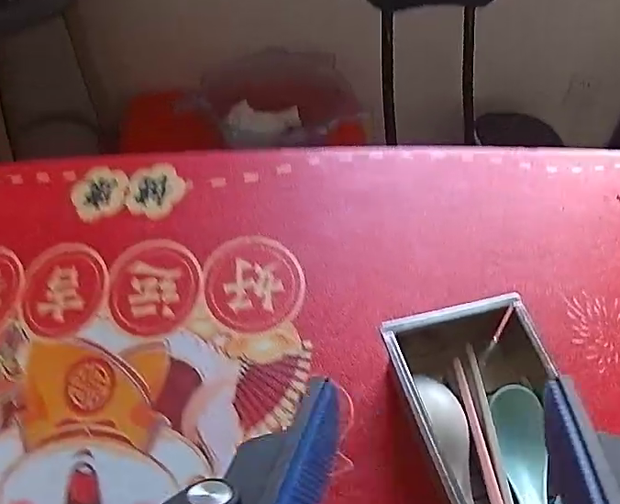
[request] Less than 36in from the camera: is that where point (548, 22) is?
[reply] No.
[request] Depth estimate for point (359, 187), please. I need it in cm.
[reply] The camera is 46.7cm from point (359, 187).
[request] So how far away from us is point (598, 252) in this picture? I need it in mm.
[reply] The depth is 428mm.
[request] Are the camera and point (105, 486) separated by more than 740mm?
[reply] No.
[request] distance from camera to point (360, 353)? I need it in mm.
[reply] Depth: 368mm.
